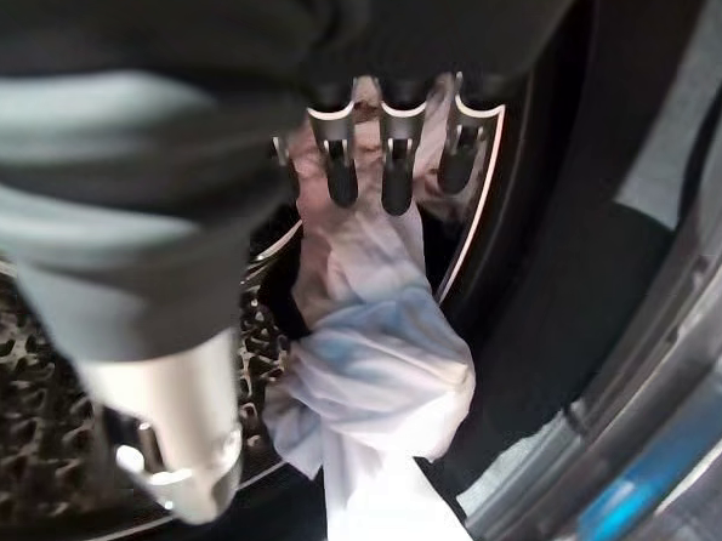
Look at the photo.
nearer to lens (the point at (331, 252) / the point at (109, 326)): the point at (109, 326)
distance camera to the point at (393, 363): 176 mm
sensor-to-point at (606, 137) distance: 143 mm
